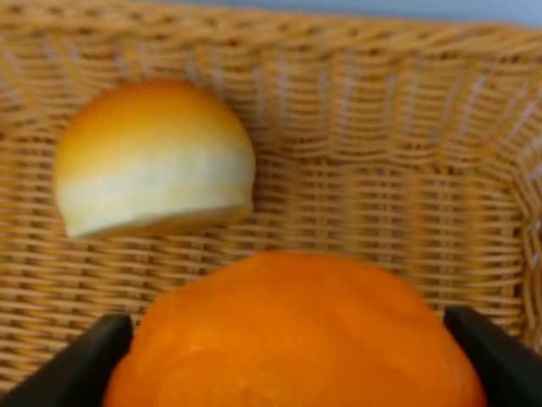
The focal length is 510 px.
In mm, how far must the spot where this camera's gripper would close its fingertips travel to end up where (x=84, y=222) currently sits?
85

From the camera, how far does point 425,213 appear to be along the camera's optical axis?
0.755 feet

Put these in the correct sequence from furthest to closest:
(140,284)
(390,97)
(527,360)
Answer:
(140,284), (390,97), (527,360)

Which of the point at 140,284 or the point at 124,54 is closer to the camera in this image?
the point at 124,54

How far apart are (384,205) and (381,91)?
0.190 feet

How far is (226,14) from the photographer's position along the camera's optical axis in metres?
0.169

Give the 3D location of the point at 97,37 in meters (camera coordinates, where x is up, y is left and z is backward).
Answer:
(0.059, 0.059, -0.179)

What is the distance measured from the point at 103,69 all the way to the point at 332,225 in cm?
11.4

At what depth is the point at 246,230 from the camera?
0.227 meters

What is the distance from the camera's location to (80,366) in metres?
0.104

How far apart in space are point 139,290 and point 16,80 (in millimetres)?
97

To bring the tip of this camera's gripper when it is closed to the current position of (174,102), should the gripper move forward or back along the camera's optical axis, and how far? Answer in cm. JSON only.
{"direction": "forward", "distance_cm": 5.4}

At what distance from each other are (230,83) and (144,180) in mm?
55

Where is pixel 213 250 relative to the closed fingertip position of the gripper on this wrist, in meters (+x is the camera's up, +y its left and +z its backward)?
(0.011, 0.029, -0.106)

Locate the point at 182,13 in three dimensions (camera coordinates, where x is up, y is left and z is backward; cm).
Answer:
(6.3, 2.8, -16.9)

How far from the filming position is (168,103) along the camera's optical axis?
0.568 ft

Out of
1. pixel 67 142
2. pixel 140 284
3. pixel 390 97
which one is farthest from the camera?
pixel 140 284

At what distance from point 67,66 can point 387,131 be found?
13.0 centimetres

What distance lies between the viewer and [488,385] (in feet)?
0.367

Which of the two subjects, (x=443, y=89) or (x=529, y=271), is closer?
(x=443, y=89)

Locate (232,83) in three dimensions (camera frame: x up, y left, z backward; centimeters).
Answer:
(4.7, 1.4, -19.4)

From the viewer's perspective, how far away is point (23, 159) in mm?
234

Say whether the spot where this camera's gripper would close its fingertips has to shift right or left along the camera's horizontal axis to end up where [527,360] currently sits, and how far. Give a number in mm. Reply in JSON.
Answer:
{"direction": "right", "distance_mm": 44}

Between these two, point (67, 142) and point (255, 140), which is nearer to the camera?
point (67, 142)

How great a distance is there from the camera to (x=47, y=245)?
0.226 m

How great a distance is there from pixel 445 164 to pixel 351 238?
2.13 inches

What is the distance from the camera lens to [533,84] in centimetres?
18.5
